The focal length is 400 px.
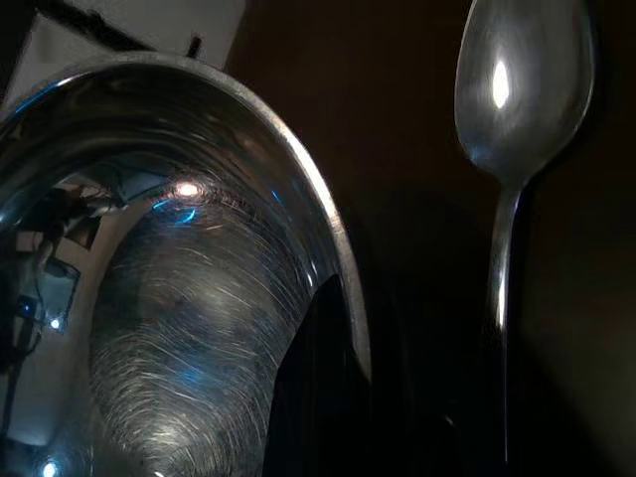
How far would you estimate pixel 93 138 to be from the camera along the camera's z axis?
154mm

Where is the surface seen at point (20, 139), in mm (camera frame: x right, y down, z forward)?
(-114, -37, 152)

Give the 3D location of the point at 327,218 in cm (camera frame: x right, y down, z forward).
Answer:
(0.2, -0.4, 8.4)

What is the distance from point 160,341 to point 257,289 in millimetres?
46

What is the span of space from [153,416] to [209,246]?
65mm

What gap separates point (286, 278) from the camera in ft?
0.407

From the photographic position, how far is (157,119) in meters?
0.143

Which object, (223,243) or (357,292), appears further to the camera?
(223,243)

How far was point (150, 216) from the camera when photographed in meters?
0.162

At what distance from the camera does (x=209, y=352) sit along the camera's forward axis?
13.6 cm

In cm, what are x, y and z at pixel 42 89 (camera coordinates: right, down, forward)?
(-9.4, -4.9, 13.5)

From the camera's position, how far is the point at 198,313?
0.464ft

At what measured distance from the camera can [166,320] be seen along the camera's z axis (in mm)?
147

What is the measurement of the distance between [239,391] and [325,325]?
68 mm

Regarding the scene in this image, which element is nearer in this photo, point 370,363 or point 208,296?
point 370,363

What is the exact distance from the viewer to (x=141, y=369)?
0.497 feet

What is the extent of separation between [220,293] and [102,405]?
72mm

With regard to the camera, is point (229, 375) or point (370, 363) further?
point (229, 375)

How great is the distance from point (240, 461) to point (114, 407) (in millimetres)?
61

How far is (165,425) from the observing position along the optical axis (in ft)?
0.464

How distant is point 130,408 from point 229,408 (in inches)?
1.86
